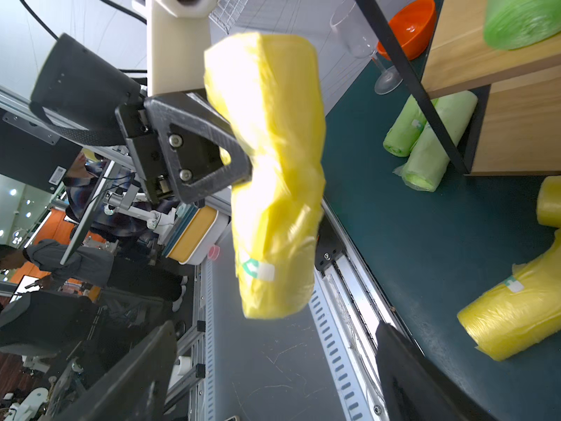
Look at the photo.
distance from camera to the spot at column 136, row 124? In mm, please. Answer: Estimated at 153 mm.
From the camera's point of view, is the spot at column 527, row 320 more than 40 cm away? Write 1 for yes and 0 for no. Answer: 0
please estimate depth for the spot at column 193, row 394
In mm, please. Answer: I'd estimate 600 mm.
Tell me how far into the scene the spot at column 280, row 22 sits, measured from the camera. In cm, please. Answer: The camera is 54.8 cm from the spot at column 280, row 22.
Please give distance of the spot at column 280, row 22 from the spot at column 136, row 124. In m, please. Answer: Around 0.542 m, point to point.
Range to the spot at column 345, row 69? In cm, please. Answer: Maybe 64.1 cm.
